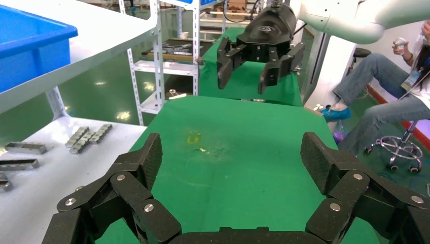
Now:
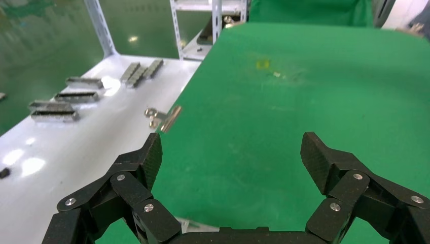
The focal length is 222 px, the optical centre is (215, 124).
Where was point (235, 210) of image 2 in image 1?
out of view
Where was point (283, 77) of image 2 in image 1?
[207, 153]
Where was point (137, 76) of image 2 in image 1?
[83, 141]
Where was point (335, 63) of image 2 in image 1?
[253, 138]
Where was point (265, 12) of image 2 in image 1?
[214, 78]
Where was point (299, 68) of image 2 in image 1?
[222, 143]
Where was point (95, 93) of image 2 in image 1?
[35, 160]
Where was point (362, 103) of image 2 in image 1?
[265, 178]
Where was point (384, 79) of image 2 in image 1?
[286, 155]
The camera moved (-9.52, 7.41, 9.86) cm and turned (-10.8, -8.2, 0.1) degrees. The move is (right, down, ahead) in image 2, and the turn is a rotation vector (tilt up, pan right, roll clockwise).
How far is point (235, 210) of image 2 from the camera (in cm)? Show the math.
In image 1: out of view, so can't triangulate
Estimated depth ≈ 30.0 cm
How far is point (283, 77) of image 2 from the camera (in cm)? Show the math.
In image 1: (207, 153)
Lens distortion: small
With the camera's turn undone = (207, 153) rotated by (10.8, 8.2, -0.1) degrees = (239, 111)
Shift in x = 239 - 283 = -44 px
Pixels from centre = 239 - 215 = 24 px
Depth = (focal length × move right - pixels from centre × move ahead) / shift = (222 × (-9.52) - 24 × 9.86) / (-44) = (-2113.44 - 236.64) / (-44) = -2350.08 / (-44) = 53.4 cm
